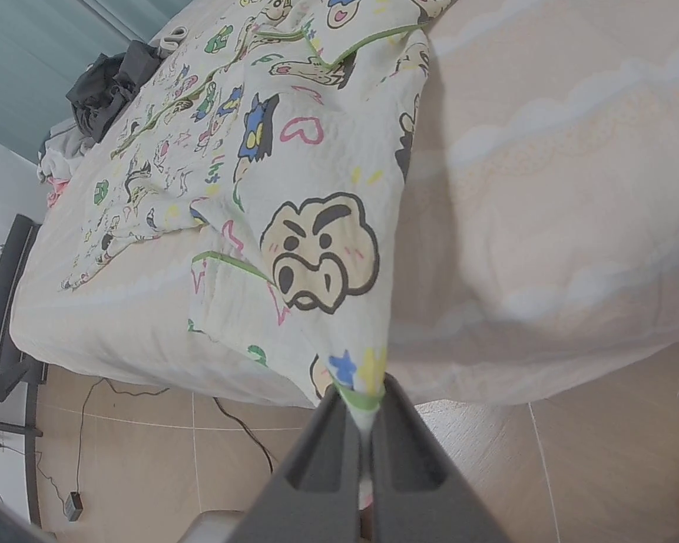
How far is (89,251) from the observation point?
36.2 centimetres

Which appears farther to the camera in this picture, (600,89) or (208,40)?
(208,40)

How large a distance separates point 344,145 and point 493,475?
547mm

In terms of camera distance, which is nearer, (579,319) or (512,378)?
(579,319)

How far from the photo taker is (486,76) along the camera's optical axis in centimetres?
12.3

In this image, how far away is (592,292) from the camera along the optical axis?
9.7 centimetres

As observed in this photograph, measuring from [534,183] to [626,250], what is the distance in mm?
44

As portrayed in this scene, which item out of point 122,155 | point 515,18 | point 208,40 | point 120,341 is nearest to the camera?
point 515,18

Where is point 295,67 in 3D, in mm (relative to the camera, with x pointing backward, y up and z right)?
(-157, 121, -28)

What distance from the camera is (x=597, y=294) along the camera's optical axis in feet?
0.317

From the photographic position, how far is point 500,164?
0.372 ft

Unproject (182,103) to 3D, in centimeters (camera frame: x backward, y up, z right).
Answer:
(-31.0, 19.5, -19.4)

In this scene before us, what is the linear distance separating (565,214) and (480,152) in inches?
1.79

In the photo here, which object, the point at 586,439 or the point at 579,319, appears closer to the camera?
the point at 579,319

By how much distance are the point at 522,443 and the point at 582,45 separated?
0.521 metres

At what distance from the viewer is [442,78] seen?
0.137 metres

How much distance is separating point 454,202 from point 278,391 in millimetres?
182

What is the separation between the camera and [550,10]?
0.341ft

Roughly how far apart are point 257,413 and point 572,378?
25.12 inches

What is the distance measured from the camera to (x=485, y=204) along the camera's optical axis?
0.115 metres

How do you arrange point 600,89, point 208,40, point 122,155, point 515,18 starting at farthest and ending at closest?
point 122,155
point 208,40
point 515,18
point 600,89

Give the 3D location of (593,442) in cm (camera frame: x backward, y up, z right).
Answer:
(-35.3, -27.9, 37.4)

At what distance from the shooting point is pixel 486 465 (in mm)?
428
